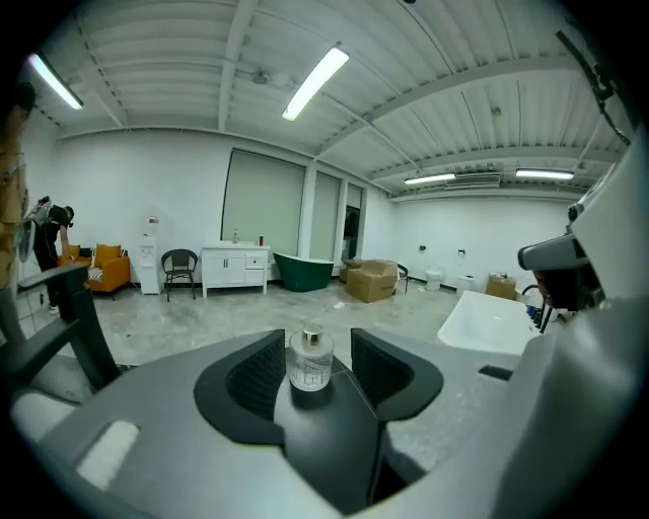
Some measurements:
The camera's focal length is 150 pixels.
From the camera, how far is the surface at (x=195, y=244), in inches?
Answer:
About 85.8in.
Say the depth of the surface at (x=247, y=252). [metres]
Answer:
About 2.221m.
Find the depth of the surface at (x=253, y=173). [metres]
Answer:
About 2.624m.
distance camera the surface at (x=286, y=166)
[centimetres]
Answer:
About 298.8cm.
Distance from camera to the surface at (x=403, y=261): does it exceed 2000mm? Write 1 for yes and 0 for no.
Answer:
1
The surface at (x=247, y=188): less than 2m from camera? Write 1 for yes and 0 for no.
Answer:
0
